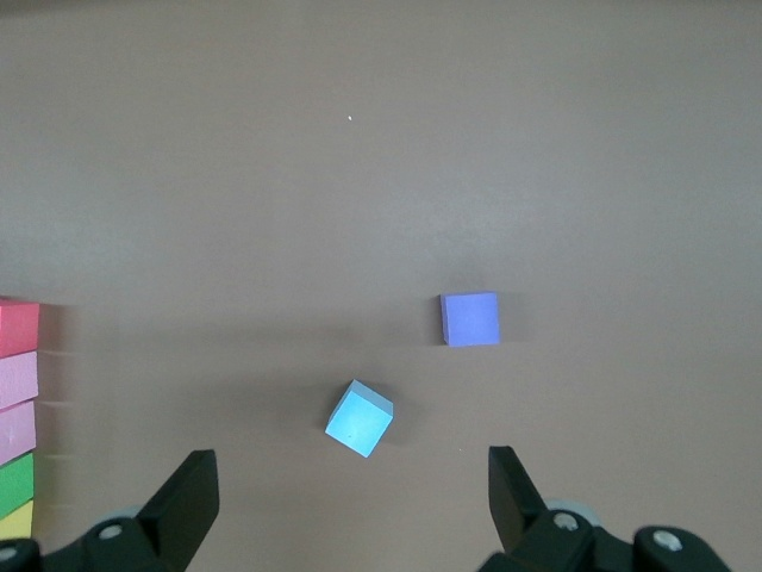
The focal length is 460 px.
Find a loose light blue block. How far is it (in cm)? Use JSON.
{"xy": [358, 417], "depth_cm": 54.3}
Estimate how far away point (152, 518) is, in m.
0.113
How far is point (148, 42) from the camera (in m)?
0.587
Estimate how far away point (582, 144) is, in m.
0.586
